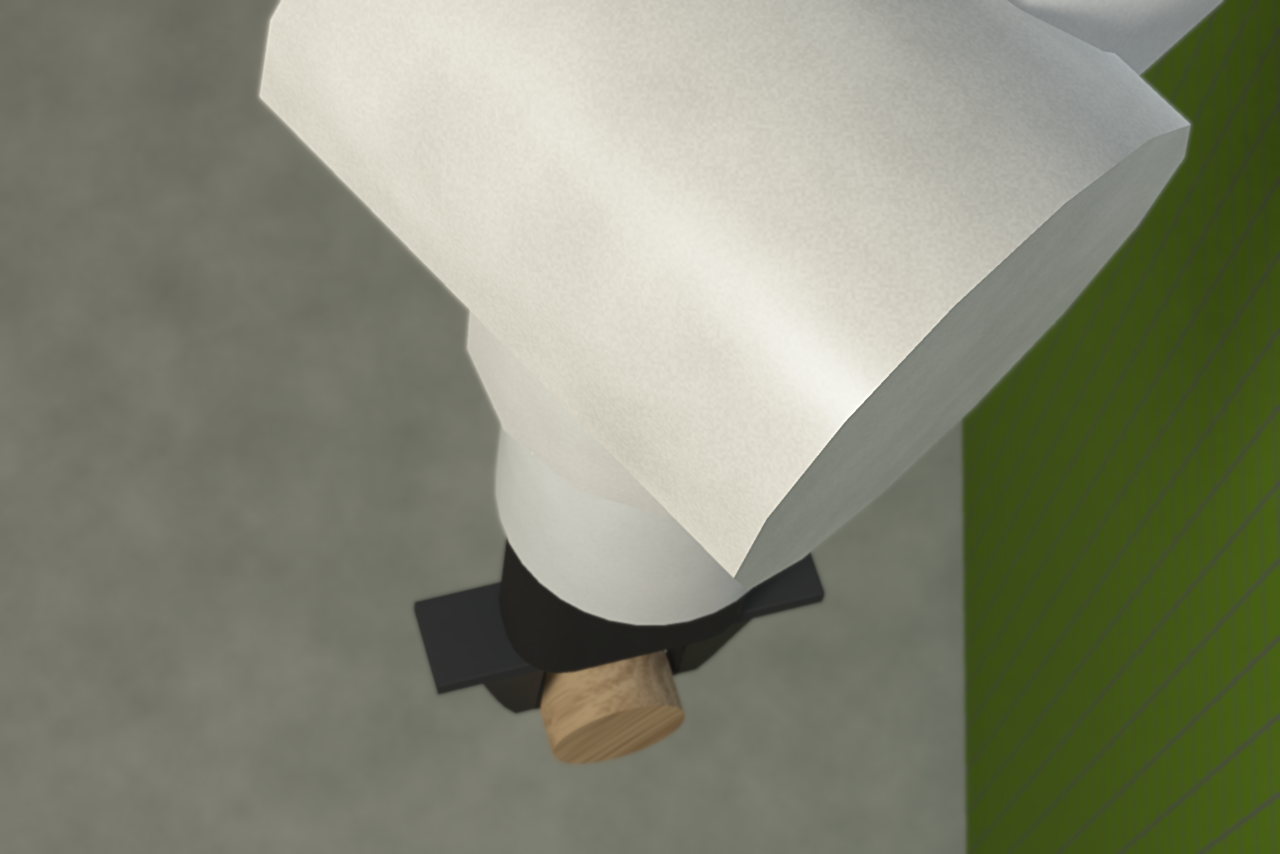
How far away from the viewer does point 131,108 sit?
193.7 cm

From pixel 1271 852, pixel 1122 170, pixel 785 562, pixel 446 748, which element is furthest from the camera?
pixel 446 748

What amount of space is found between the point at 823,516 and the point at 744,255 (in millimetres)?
72

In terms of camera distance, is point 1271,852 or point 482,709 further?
point 482,709

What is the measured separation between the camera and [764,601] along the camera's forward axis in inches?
27.68

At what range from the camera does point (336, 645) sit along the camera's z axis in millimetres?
1841

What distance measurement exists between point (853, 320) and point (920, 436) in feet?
0.264

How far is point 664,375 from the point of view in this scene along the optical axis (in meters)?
0.477

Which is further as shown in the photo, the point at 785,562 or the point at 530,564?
the point at 530,564

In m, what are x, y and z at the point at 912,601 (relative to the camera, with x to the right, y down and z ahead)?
(0.167, 0.107, 1.856)

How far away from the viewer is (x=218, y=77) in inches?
76.54

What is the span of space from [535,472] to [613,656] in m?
0.103

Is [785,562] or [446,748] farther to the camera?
[446,748]

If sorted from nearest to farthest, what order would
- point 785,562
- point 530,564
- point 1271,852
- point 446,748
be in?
point 785,562
point 530,564
point 1271,852
point 446,748

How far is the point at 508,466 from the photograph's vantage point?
61.5cm

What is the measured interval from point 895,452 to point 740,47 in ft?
0.303

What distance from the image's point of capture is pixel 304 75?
0.500 m

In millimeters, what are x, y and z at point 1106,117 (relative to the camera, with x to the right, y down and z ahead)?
(73, -48, 474)

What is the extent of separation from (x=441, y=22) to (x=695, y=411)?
0.073 meters

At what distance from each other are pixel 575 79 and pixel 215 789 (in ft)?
4.566

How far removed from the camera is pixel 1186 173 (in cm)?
117.6

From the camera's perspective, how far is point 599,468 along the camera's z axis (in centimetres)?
55.3

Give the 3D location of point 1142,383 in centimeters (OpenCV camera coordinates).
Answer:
(20.9, -1.8, 126.1)
